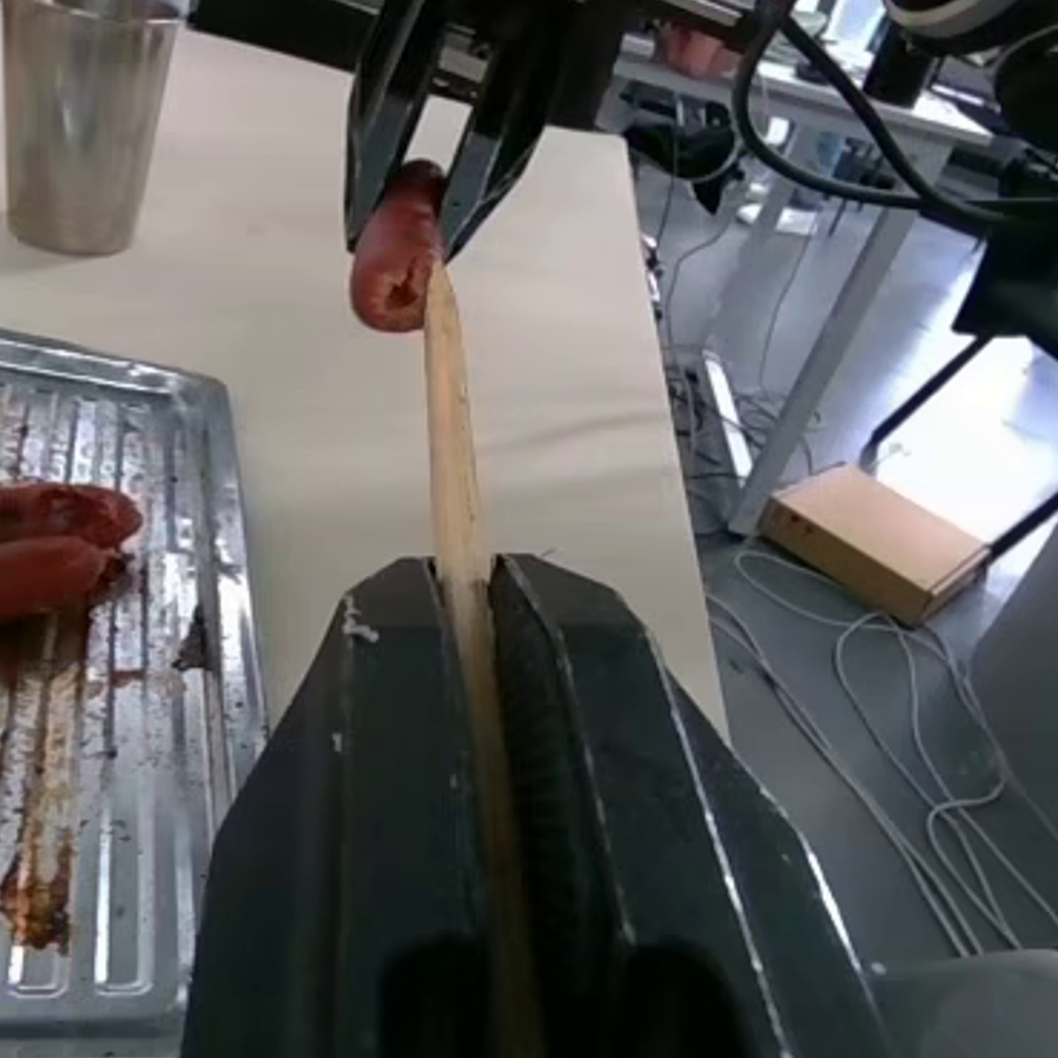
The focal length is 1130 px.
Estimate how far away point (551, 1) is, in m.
0.244
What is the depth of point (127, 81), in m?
0.391
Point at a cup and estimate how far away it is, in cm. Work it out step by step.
Pixel: (87, 50)
Edges: (7, 114), (159, 114)
Size in the image = 159 - 7 = 152 px
Physical size ≈ 5.3 cm
Distance = focal length · physical size / size in the image = 1130 · 5.3 / 152 = 39.4 cm
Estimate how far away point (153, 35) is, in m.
0.387
